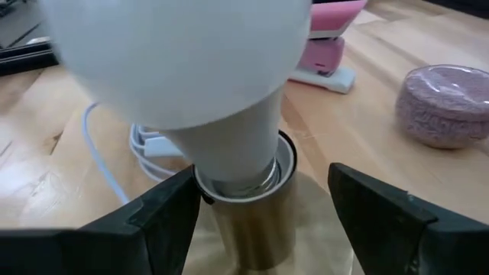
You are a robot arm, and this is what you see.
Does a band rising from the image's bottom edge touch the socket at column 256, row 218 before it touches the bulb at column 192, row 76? yes
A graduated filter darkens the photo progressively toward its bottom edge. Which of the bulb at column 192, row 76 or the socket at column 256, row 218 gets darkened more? the socket
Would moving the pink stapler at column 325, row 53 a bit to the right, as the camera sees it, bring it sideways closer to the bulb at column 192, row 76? no
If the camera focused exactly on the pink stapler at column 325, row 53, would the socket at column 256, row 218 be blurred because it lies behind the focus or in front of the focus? in front of the focus
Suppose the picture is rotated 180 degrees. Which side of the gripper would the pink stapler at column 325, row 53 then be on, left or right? left
